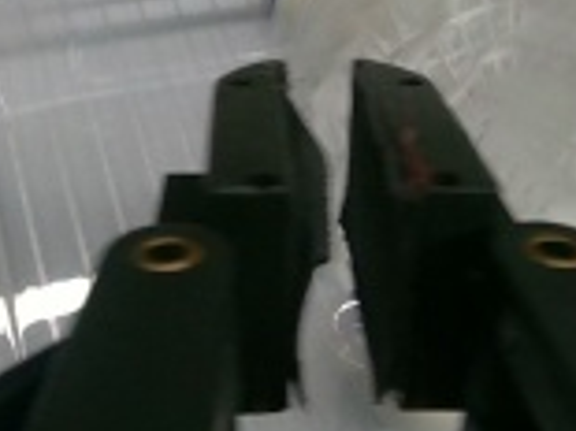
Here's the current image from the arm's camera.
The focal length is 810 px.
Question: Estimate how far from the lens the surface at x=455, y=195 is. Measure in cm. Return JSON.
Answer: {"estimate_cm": 9}

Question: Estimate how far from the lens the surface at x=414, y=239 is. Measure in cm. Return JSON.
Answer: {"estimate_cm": 9}

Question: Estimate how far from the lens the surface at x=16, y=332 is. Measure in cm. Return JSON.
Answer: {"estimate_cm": 18}

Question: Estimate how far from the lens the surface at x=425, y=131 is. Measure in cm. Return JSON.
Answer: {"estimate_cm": 10}

